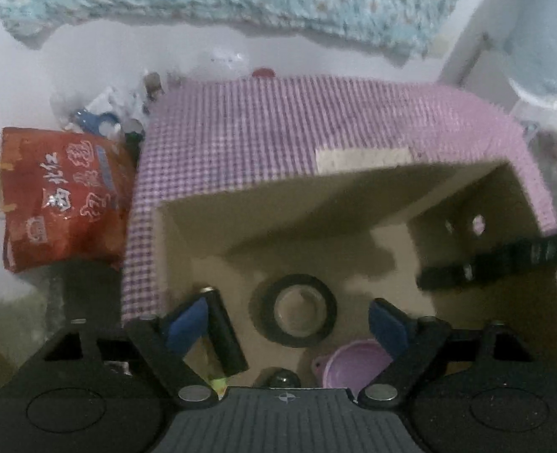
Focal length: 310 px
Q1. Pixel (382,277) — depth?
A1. Around 29.6 cm.

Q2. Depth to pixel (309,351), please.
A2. I'd say 26.3 cm.

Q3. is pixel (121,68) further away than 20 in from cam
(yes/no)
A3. Yes.

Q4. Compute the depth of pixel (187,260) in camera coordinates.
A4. 25.5 cm, roughly.

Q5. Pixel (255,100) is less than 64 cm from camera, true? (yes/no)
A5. Yes.

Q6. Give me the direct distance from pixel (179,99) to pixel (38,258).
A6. Looks like 42.2 cm.

